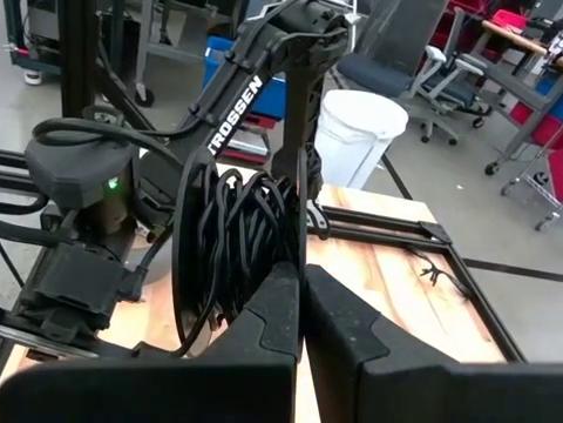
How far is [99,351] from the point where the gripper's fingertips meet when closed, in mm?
209

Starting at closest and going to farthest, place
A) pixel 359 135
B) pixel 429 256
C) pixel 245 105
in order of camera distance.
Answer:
pixel 245 105, pixel 429 256, pixel 359 135

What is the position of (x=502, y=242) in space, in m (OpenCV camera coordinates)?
(1.471, 0.207, 2.581)

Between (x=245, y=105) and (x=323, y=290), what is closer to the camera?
(x=323, y=290)

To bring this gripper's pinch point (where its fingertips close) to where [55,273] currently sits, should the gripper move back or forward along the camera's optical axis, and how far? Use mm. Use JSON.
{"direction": "forward", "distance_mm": 136}

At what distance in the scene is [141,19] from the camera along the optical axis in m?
2.123

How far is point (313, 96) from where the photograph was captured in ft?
1.642

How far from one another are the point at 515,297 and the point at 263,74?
230.9 centimetres

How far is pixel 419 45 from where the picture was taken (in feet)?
9.167

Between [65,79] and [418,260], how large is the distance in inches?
27.08

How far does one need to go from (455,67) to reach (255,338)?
12.502ft

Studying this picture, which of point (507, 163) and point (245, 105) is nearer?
point (245, 105)

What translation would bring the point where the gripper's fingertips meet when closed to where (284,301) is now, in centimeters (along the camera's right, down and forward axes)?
(-0.5, -0.1, -3.0)

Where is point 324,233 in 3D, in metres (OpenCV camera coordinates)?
(0.081, 0.041, 0.729)

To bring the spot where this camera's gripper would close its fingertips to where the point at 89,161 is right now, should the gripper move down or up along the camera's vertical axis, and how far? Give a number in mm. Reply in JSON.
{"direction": "up", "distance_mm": 53}

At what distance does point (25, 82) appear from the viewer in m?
2.233

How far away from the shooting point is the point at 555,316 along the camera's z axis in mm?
2141

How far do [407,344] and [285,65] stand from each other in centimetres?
38.8

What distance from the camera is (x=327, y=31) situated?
408mm

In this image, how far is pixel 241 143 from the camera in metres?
2.219

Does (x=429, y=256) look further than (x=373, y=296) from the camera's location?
Yes

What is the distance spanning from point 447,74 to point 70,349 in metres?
3.795

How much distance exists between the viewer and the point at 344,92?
194.5 centimetres

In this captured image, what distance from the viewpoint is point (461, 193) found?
297.2 cm

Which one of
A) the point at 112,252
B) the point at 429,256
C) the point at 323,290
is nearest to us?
the point at 323,290

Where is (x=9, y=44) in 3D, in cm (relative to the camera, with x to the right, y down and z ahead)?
(-156.4, -96.4, 210.0)

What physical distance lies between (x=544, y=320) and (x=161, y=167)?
7.896ft
